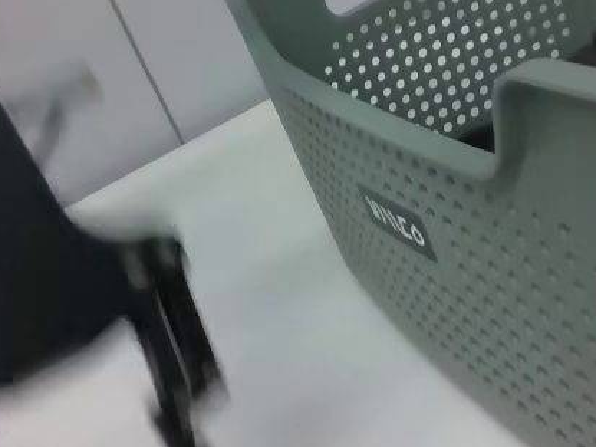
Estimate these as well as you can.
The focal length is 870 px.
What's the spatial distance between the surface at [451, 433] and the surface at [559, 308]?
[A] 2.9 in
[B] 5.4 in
B
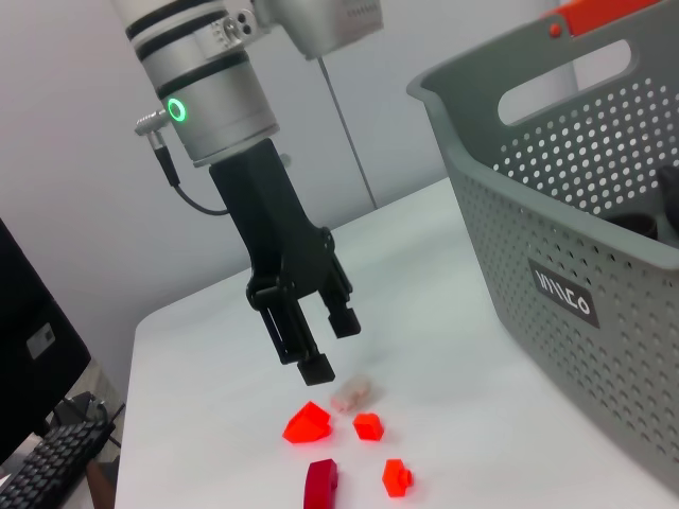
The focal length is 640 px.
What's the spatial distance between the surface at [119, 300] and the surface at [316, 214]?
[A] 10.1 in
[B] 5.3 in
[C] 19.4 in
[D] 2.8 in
A
